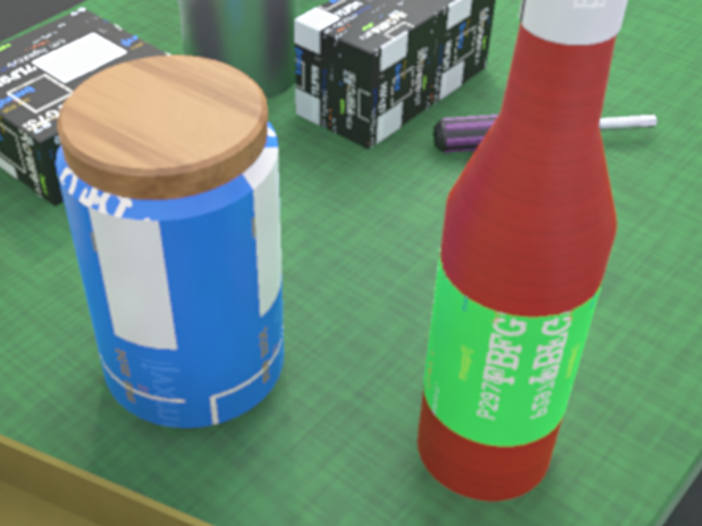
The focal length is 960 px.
more remote of point (205, 365) and the box at pixel (393, 45): The box at pixel (393, 45).
distance camera to point (192, 11): 0.610 m.
point (5, 141) observed depth: 0.561 m.
viewer distance to point (606, 308): 0.511 m.
